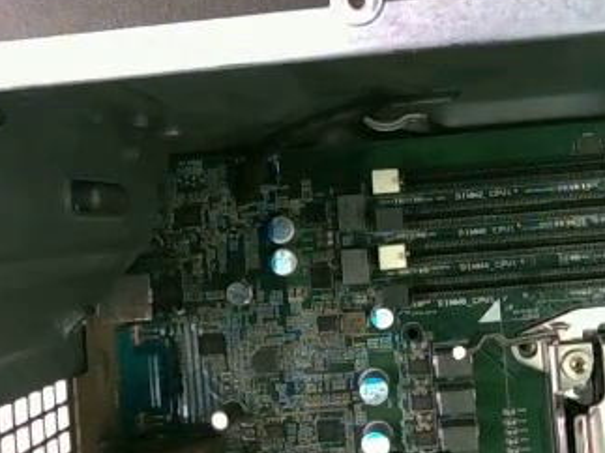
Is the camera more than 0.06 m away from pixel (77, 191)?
yes
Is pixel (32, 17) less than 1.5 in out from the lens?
no
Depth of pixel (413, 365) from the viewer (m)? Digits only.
0.213
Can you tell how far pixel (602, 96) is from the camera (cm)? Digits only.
18.9
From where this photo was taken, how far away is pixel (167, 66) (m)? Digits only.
0.071
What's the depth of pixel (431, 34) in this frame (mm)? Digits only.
67
